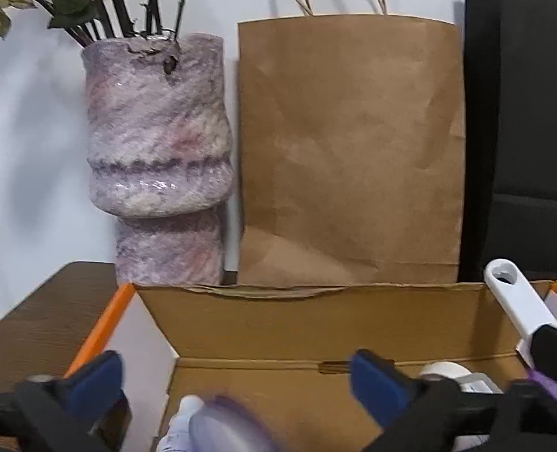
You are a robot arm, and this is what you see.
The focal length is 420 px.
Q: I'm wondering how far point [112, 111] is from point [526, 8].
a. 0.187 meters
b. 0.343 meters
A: b.
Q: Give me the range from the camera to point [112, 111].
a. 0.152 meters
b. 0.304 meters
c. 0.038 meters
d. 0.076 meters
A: b.
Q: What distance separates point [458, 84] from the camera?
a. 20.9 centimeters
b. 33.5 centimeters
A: b.
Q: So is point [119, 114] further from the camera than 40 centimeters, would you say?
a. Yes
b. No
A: b.
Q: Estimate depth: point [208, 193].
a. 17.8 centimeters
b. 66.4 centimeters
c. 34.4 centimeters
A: c.
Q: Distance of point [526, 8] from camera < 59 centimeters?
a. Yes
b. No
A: a.
